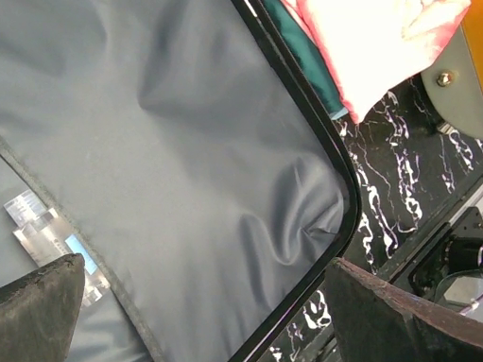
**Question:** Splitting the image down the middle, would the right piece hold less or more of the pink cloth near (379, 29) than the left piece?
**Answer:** more

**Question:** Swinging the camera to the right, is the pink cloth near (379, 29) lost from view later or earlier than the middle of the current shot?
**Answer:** later

